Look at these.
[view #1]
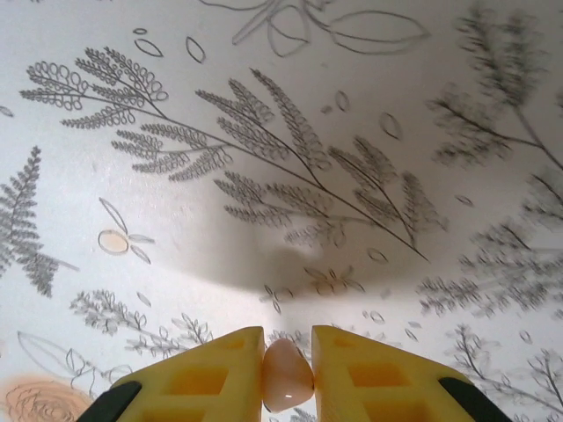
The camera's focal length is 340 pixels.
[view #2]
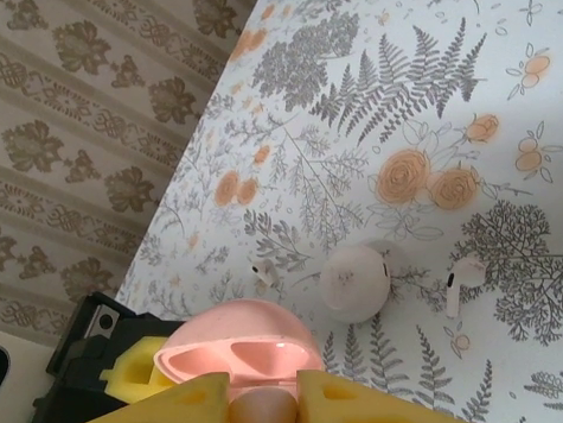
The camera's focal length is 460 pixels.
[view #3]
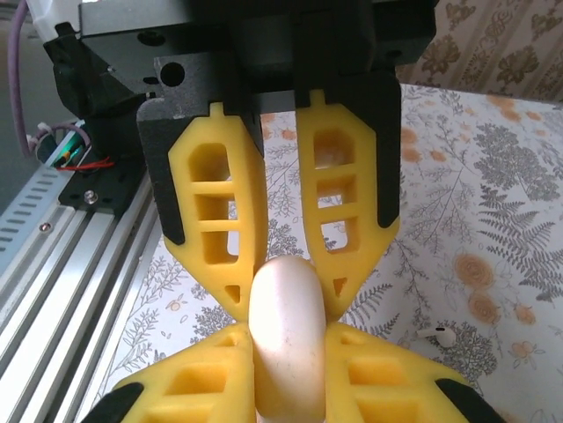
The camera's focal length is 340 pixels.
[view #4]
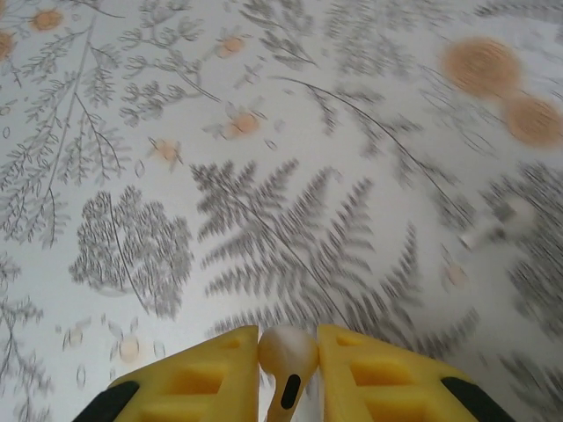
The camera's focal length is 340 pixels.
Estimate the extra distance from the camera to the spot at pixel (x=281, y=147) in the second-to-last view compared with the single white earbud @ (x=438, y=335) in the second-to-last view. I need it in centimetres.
roughly 15.3 cm

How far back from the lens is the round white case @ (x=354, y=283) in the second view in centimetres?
roughly 28.1 cm

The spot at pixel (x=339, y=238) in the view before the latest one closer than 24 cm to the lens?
no

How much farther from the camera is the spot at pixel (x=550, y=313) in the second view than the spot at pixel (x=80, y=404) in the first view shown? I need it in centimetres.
8.5 cm

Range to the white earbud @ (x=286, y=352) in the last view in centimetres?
roughly 7.9 cm

